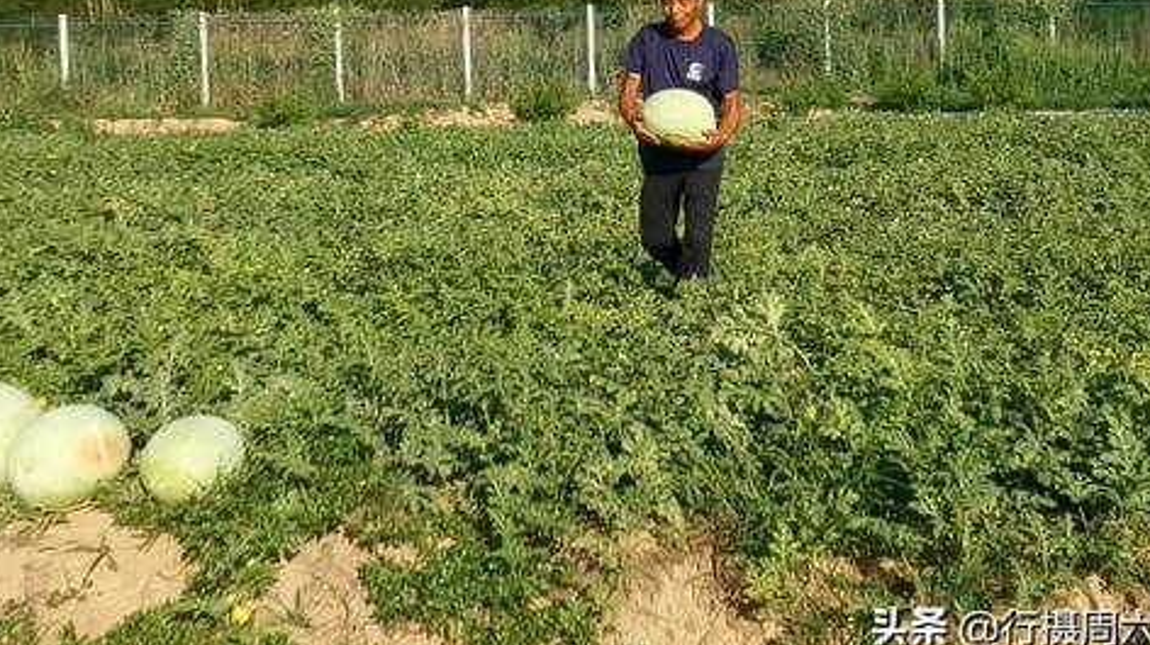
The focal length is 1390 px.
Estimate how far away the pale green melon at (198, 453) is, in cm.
425.0
